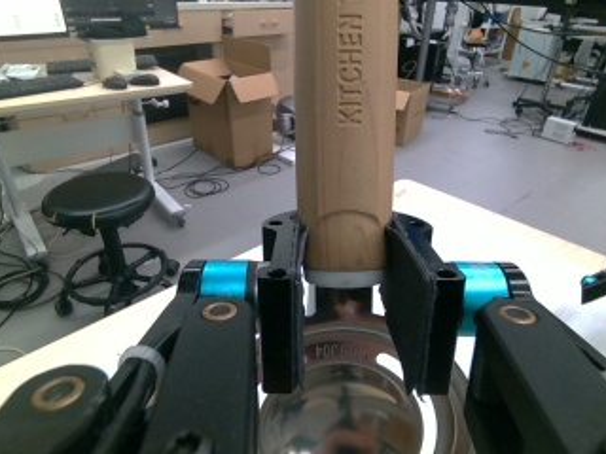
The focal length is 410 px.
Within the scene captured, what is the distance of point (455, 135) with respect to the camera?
3.256m

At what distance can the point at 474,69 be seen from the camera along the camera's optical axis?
4.987 meters

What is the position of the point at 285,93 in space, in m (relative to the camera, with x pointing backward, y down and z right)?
(-2.983, -0.970, -0.131)

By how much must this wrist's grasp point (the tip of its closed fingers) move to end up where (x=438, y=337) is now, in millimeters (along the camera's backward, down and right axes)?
(39, 13, 15)

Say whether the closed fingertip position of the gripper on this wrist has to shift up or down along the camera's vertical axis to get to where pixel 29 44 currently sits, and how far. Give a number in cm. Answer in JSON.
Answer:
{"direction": "up", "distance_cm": 81.1}

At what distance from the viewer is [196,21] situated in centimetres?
253.9

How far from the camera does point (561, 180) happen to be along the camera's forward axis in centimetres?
260.8

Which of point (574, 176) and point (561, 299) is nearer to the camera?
point (561, 299)

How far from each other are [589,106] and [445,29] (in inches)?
66.28

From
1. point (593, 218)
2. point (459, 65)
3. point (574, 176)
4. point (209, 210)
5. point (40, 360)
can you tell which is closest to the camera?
point (40, 360)

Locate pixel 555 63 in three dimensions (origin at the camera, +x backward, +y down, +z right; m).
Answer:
(-4.062, -1.634, 2.520)

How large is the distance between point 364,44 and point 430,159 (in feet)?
9.481

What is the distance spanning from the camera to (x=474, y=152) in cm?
297.7

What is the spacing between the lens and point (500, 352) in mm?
60

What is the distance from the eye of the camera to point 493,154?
294.3 centimetres

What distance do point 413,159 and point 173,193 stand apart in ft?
5.250

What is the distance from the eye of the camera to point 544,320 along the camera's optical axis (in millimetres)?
66

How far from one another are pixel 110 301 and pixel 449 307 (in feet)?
4.681

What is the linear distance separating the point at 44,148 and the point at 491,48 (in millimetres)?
5208

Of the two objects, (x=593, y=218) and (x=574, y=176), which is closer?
(x=593, y=218)

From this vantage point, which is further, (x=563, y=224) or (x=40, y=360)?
(x=563, y=224)

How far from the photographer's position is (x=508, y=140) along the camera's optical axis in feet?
10.575

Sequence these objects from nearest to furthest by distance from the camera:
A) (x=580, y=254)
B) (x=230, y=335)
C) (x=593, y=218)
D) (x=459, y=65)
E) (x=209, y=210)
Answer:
(x=230, y=335)
(x=580, y=254)
(x=209, y=210)
(x=593, y=218)
(x=459, y=65)

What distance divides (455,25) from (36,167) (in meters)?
4.123

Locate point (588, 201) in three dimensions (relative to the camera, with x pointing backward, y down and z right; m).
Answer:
(-2.364, -0.149, 1.652)

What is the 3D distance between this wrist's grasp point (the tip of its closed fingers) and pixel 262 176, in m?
2.304

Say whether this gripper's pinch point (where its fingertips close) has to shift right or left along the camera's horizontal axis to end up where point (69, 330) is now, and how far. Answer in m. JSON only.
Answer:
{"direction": "left", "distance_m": 0.762}
